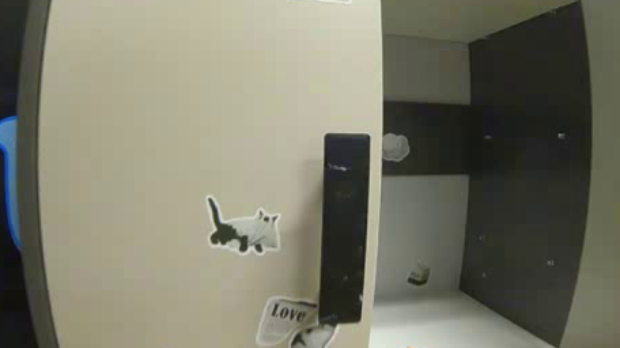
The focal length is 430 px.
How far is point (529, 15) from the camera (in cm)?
44.7
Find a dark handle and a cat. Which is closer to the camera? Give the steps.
Dark handle: at (344, 146), depth ≈ 27.7 cm
Cat: at (248, 234), depth ≈ 30.7 cm
Depths: 27.7 < 30.7
Answer: dark handle
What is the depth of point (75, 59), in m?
0.29
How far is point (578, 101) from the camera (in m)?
0.38
